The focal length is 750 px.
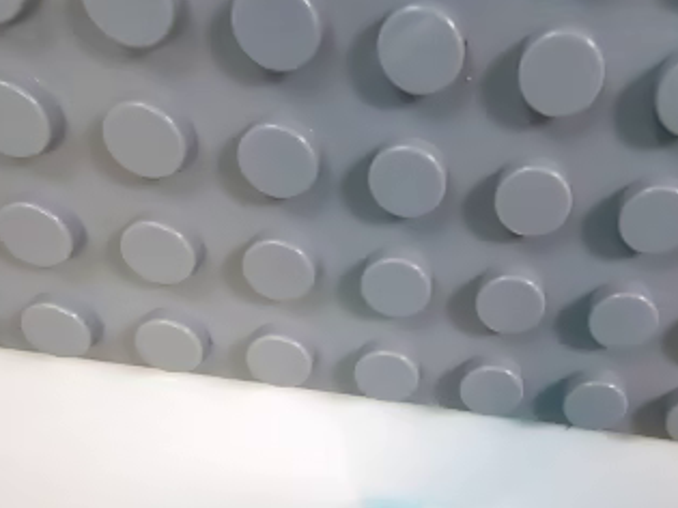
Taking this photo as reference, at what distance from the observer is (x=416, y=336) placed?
0.108 metres

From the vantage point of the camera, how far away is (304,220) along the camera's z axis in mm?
101

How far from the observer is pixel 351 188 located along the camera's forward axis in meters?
0.098

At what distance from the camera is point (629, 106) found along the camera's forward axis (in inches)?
3.34

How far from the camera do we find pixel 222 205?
102mm

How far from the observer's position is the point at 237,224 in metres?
0.103

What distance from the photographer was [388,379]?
0.358ft
